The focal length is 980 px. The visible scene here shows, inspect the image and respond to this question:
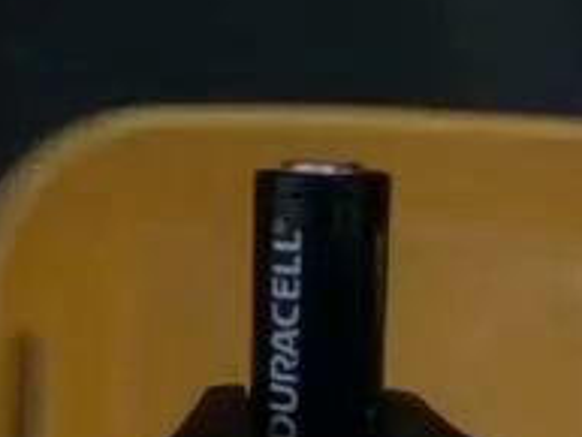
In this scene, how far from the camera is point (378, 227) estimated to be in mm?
96

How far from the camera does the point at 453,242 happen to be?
202mm

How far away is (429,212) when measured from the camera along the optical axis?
19.9 centimetres

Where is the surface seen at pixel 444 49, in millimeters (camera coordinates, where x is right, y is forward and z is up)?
(31, 204, 34)

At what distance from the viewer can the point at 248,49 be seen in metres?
0.206

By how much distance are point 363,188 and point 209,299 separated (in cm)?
11.1

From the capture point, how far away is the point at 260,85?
0.206m

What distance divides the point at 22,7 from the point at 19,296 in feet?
0.235

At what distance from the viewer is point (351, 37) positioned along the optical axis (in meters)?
0.205

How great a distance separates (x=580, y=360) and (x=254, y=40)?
9.3 centimetres

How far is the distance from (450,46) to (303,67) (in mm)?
30

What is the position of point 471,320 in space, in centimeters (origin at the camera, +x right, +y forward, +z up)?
(3.6, 20.1, -2.1)

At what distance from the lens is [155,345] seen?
0.202 metres

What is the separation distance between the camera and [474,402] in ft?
0.658

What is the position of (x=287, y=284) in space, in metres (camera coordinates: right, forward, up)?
(0.000, 0.093, -0.006)

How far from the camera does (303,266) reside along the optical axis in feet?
0.303

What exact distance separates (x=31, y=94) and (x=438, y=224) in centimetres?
9.0

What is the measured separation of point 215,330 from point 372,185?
11.2cm
